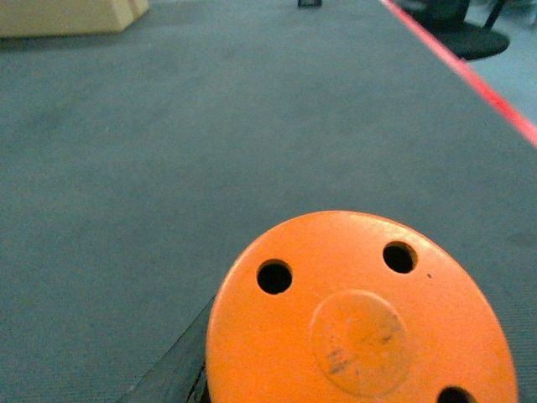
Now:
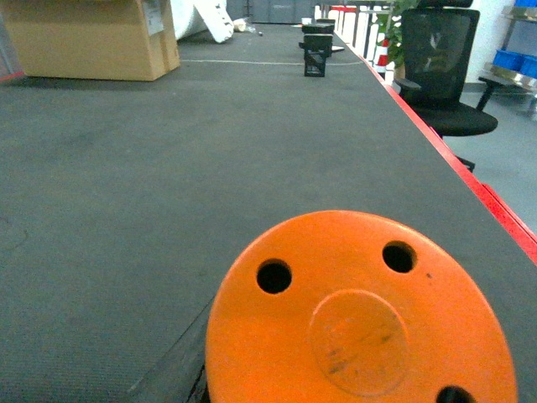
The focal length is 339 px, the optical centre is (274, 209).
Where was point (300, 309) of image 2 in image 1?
moved
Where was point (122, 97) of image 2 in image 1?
[88, 57]
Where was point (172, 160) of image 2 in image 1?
[162, 137]
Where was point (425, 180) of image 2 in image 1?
[472, 132]
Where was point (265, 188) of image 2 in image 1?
[282, 164]
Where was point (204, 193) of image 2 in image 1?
[208, 179]
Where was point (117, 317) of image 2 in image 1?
[129, 377]
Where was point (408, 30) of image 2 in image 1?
out of view
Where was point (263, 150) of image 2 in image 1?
[269, 111]
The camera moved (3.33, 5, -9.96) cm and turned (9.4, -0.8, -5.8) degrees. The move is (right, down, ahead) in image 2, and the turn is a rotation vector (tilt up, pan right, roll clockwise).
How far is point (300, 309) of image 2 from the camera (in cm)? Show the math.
Match in image 1: it moved, so can't triangulate
Depth by eye: about 7.5 cm
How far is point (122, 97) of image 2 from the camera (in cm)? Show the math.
Match in image 1: (88, 57)
Lens distortion: small
Corrected for the turn = (88, 57) rotated by (-9.4, 0.8, 5.8) degrees = (118, 104)
Disparity in y = 104 - 97 = 7 px, too small to triangulate
Depth by eye: about 97.1 cm
